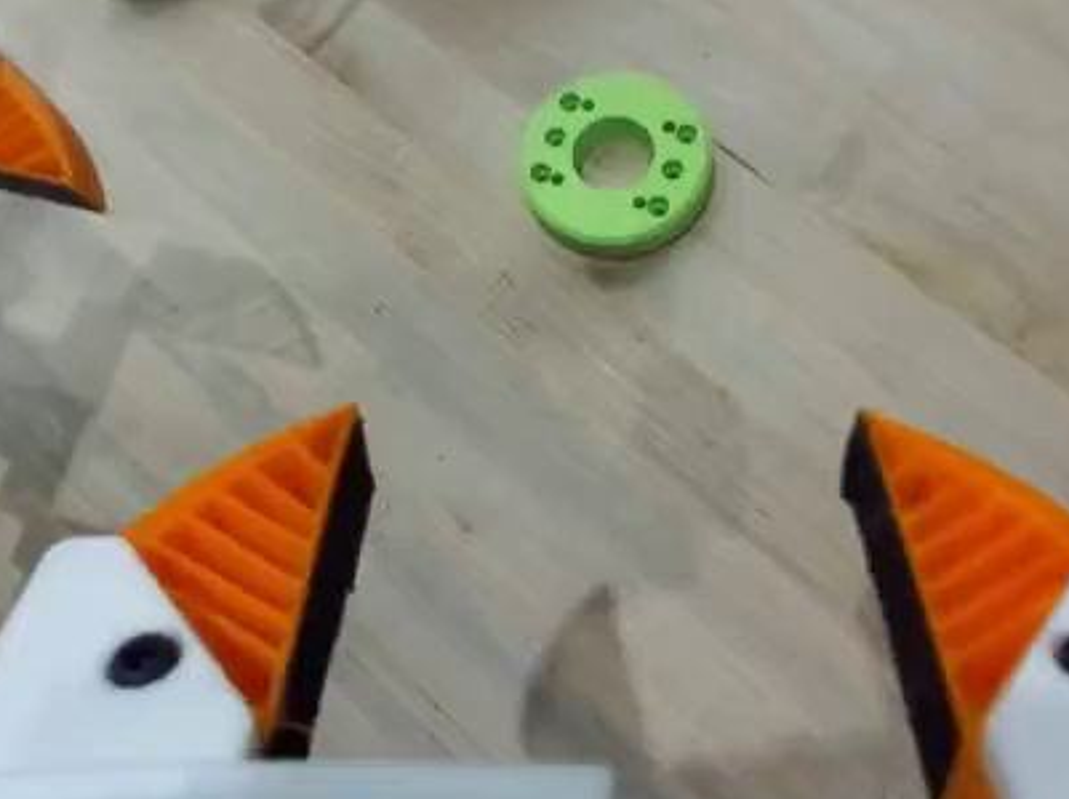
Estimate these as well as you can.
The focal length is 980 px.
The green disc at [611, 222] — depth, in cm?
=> In camera coordinates, the green disc at [611, 222] has a depth of 43.6cm.
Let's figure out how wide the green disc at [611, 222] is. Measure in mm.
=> From the image, the width of the green disc at [611, 222] is estimated at 88mm.
